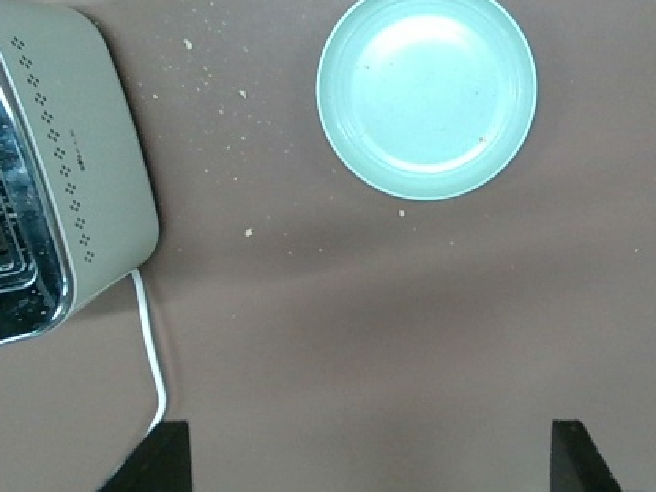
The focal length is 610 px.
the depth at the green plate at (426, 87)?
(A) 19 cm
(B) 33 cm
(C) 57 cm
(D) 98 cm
(C)
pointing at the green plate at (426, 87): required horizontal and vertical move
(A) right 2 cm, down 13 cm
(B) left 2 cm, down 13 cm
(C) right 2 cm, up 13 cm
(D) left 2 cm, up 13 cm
(C)
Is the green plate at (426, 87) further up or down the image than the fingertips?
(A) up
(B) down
(A)
